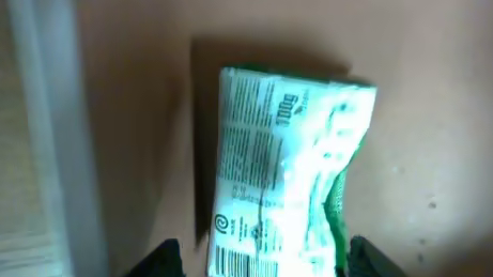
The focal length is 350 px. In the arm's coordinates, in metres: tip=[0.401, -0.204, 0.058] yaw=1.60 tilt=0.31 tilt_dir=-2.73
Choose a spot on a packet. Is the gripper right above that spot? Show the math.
Packet: at (283, 191)
Spot straight below the gripper: (275, 212)
Offset right in the image ~ 0.002 m
Offset up in the image ~ 0.008 m
Image right, in the arm's axes = (cos(yaw), sin(yaw)) = (cos(1.60), sin(1.60)) = (-0.029, 1.000)
Image up, in the arm's axes = (-sin(yaw), cos(yaw)) = (-1.000, -0.029)
Move = offset right * image right + offset up * image up = 0.002 * (-0.029, 1.000) + 0.008 * (-1.000, -0.029) = (-0.008, 0.002) m
New position = tip + move = (0.401, -0.204) + (-0.008, 0.002) = (0.393, -0.202) m
Distance to move = sqrt((-0.008)**2 + 0.002**2) = 0.008 m
Lined up (within 0.02 m)? 0.008 < 0.02, so yes
